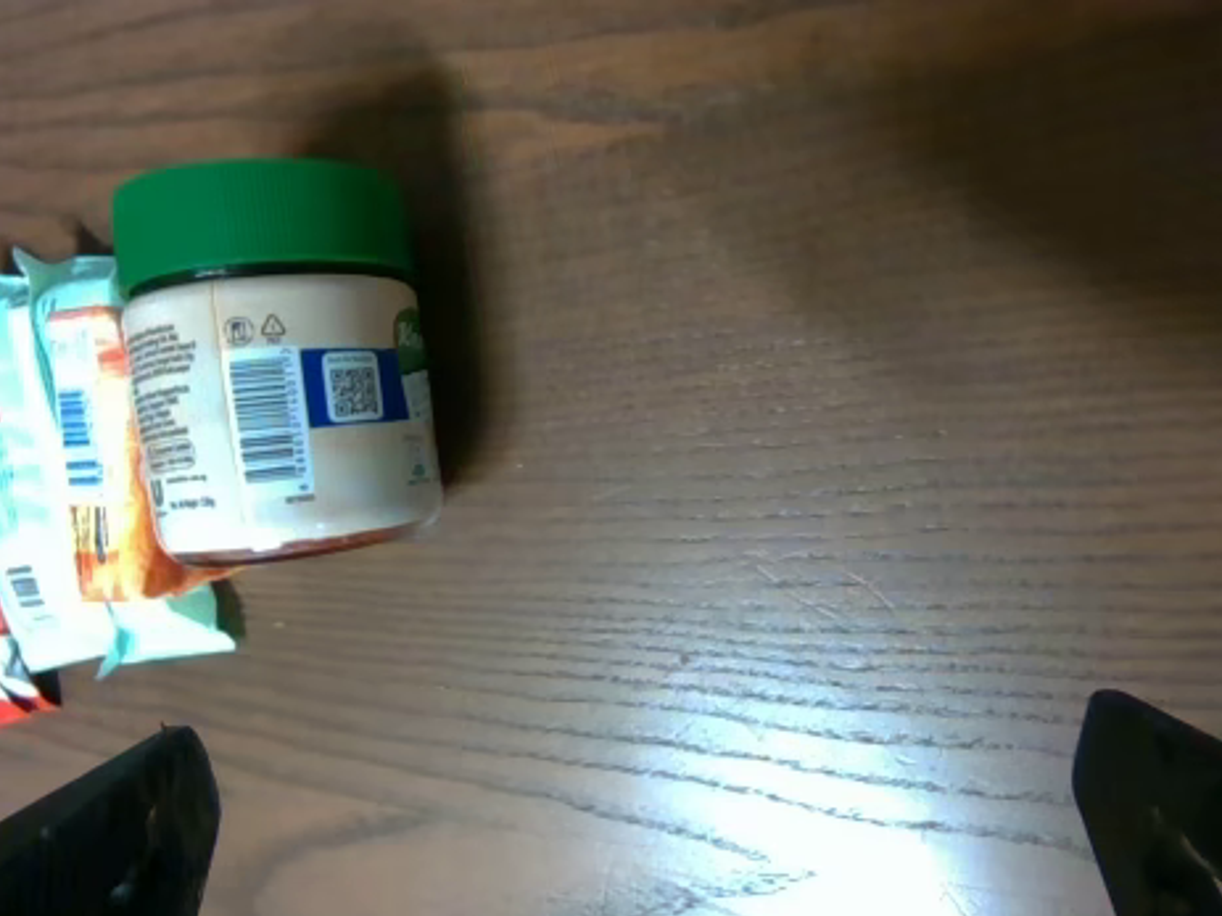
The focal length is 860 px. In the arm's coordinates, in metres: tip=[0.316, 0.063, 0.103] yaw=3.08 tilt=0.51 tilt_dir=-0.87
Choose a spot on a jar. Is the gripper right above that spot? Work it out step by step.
Jar: pixel (270, 320)
Spot straight below the gripper: (802, 589)
Gap right in the image ≈ -0.102 m
Gap up in the image ≈ 0.060 m
Image right, in the arm's axes = (cos(yaw), sin(yaw)) = (cos(3.08), sin(3.08)) = (-0.998, 0.062)
Image up, in the arm's axes = (-sin(yaw), cos(yaw)) = (-0.062, -0.998)
Move = gap right × image right + gap up × image up = -0.102 × (-0.998, 0.062) + 0.060 × (-0.062, -0.998) = (0.098, -0.066) m
Target = tip + move = (0.316, 0.063) + (0.098, -0.066) = (0.414, -0.003) m
Distance to move = √(0.098² + (-0.066)²) = 0.118 m
Lined up (within 0.02 m)? 0.118 ≥ 0.02, so no
